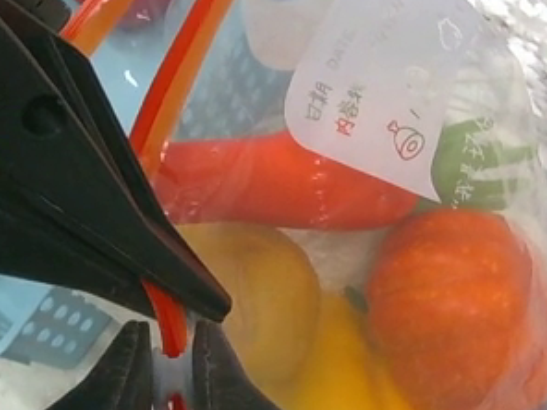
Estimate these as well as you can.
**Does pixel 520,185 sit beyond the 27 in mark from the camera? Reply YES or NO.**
NO.

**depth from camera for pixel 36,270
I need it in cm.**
14.5 cm.

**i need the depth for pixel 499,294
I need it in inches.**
9.9 in.

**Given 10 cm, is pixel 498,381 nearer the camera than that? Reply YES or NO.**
NO.

